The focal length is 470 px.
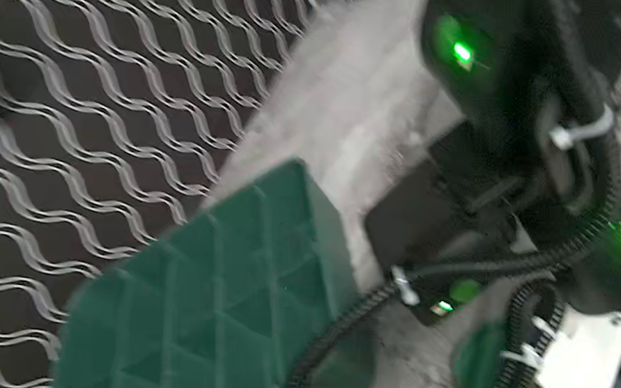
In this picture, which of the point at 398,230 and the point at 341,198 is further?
the point at 341,198

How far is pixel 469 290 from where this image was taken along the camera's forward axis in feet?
0.723

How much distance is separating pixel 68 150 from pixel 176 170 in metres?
0.125

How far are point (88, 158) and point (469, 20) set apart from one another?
576 millimetres

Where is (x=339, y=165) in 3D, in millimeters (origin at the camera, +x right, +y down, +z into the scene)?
(42, -34, 613)

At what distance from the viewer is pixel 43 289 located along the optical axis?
0.628 m

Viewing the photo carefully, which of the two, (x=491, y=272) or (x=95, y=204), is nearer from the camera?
(x=491, y=272)

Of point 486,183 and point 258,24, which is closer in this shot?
point 486,183

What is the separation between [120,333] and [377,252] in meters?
0.420

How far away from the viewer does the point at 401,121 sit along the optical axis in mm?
590

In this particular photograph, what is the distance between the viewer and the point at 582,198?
183 mm

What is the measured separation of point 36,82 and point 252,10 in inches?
12.52

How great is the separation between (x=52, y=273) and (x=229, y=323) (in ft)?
0.895

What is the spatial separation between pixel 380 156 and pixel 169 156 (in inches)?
12.04

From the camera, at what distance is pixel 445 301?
8.76 inches

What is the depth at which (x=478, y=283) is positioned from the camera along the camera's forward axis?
0.218 metres

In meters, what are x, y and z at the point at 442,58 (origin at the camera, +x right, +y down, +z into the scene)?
(0.054, -0.052, 0.189)

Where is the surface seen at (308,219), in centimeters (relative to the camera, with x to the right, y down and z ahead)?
(0.2, 2.5, 50.7)

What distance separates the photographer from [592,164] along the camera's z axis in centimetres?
17.1

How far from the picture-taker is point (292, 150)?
0.692m

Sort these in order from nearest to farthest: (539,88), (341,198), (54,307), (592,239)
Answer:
1. (539,88)
2. (592,239)
3. (341,198)
4. (54,307)

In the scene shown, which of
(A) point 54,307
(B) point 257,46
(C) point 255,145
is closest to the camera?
(A) point 54,307

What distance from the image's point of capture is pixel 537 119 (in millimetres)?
167
